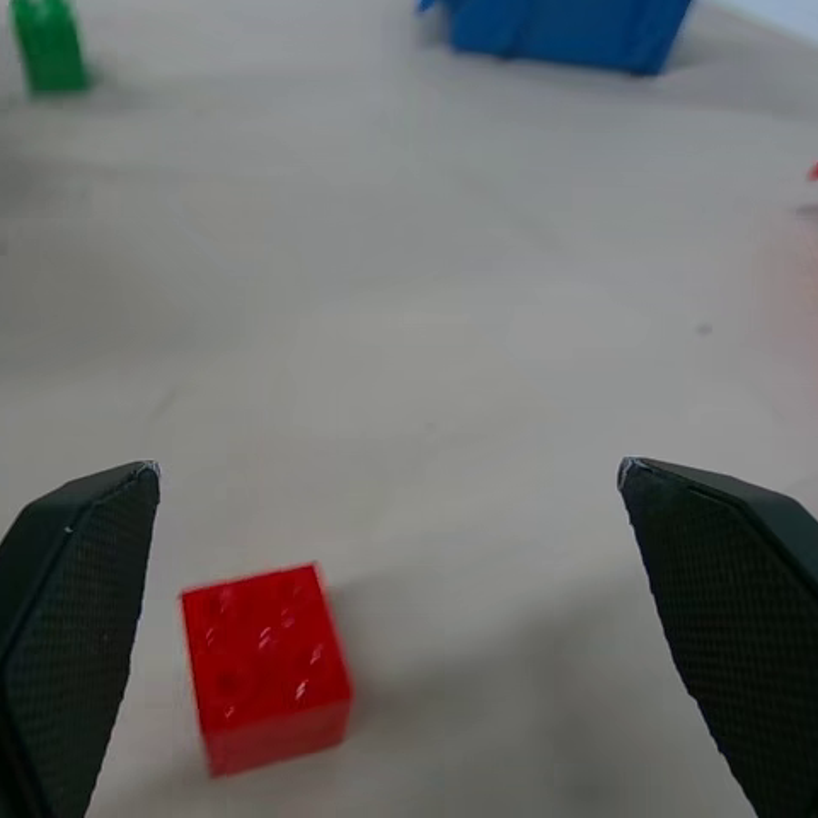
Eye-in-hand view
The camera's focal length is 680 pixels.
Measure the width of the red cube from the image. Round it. My estimate is 3 cm.
